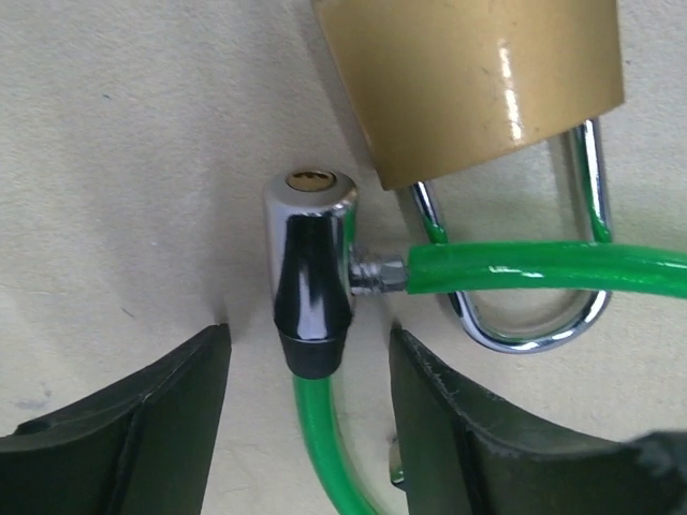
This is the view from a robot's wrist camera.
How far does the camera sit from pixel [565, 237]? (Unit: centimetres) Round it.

Pixel [565, 237] is at a depth of 13 centimetres.

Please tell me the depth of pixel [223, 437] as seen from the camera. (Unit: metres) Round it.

The distance from the camera to pixel [223, 437] is 0.17 metres.

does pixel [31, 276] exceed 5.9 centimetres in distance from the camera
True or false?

true

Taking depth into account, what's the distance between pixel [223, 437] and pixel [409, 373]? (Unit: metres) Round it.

The real-world distance between pixel [223, 437] and pixel [409, 373] is approximately 0.10 metres.

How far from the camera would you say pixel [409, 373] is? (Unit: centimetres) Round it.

Pixel [409, 373] lies at roughly 10 centimetres from the camera.

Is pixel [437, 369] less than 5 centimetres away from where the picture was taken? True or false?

false

